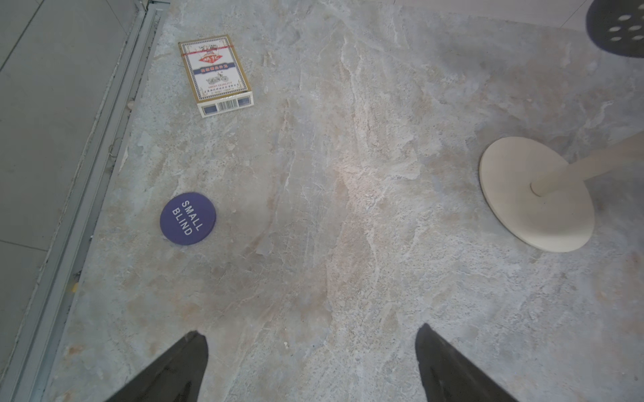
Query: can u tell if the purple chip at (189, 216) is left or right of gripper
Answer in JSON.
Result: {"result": "left"}
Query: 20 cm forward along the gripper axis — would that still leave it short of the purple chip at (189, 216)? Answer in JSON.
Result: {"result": false}
